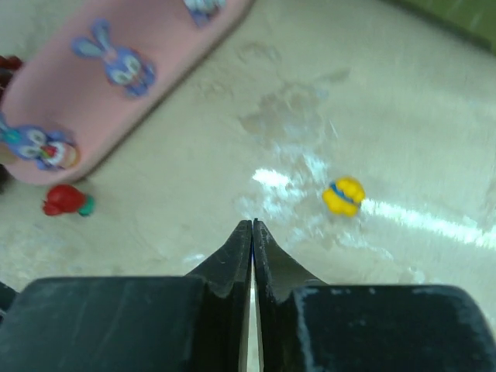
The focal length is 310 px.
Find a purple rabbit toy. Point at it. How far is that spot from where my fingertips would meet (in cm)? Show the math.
Where the fingertips would meet: at (251, 227), depth ≈ 14.9 cm
Purple rabbit toy: at (128, 70), depth ≈ 28.4 cm
Forward = object depth - fingertip depth = 28.4 - 14.9 = 13.5 cm
Right of the fingertips ≈ -11.7 cm
Down from the fingertips ≈ -13.1 cm
Distance = √(forward² + right² + down²) = √(13.5² + (-11.7)² + (-13.1)²) = 22.2 cm
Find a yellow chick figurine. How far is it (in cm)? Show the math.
Pixel: (343, 198)
Edges: (330, 211), (359, 182)
Size in pixels = √((359 - 330)² + (211 - 182)²) = 41 px
Physical size ≈ 3.0 cm
Depth = focal length × physical size / size in pixels = 310 × 3.0 / 41 = 22.7 cm
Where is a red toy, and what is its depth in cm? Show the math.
Pixel: (64, 198)
Edges: (46, 200), (93, 200)
Size in pixels = 93 - 46 = 47 px
Physical size ≈ 5.0 cm
Depth = focal length × physical size / size in pixels = 310 × 5.0 / 47 = 33.0 cm
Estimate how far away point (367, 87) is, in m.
0.28
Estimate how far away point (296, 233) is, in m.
0.28
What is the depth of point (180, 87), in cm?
34.6
